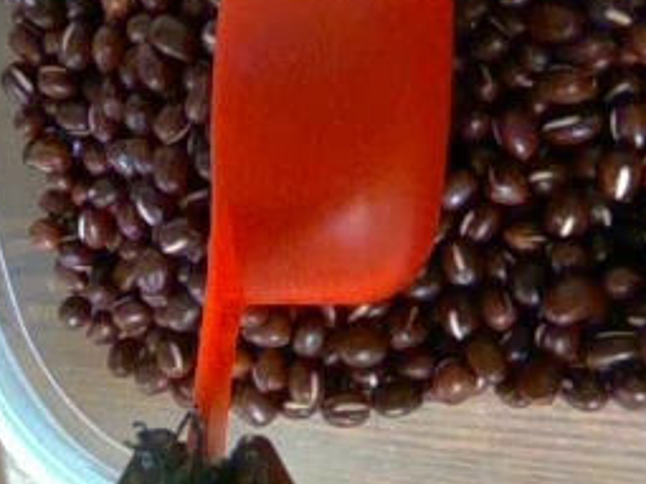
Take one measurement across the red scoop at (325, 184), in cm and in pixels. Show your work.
Actual size ≈ 2.8 cm
Edge pixels: (212, 178), (440, 191)
Size in pixels = √((440 - 212)² + (191 - 178)²) = 228 px
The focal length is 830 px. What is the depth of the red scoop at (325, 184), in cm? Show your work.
Depth = focal length · actual size / size in pixels = 830 · 2.8 / 228 = 10.2 cm
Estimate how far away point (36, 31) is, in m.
0.142
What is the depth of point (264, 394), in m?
0.136
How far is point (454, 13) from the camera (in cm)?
10.6
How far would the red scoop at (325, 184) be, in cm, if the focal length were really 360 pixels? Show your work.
Depth = focal length · actual size / size in pixels = 360 · 2.8 / 228 = 4.4 cm
